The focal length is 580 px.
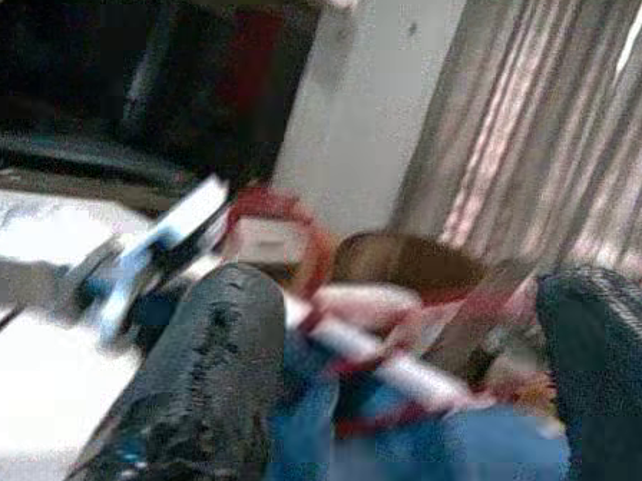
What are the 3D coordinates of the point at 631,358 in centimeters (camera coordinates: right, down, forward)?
(3.8, 1.5, 6.7)

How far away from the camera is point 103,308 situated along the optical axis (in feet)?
1.251

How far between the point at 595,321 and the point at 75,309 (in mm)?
380

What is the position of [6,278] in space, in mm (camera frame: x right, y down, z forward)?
(-198, 24, 384)

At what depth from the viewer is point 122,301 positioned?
1.215 feet

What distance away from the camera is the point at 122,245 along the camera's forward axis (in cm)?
40.1

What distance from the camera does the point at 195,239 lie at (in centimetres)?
37.5

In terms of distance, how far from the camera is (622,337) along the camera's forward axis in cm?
7.0

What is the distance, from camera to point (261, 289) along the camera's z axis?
0.307 feet

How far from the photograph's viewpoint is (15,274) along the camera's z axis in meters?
0.384

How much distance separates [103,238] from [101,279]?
40mm

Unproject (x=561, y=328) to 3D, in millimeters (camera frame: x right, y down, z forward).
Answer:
(37, 14, 86)

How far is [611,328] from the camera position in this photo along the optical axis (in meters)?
0.073

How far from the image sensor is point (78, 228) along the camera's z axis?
1.353 ft
